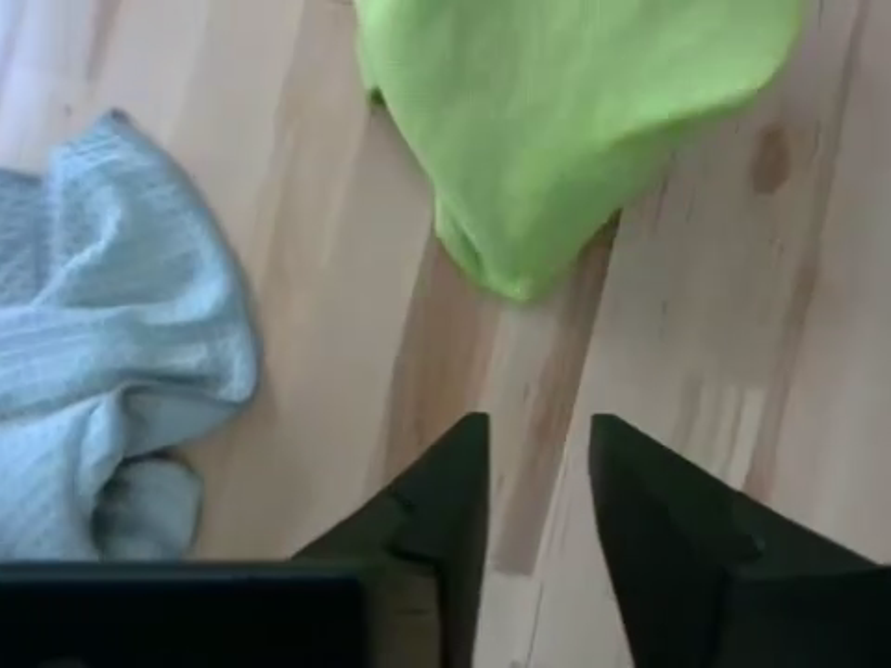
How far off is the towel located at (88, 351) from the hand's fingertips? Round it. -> Distance is 9 in.
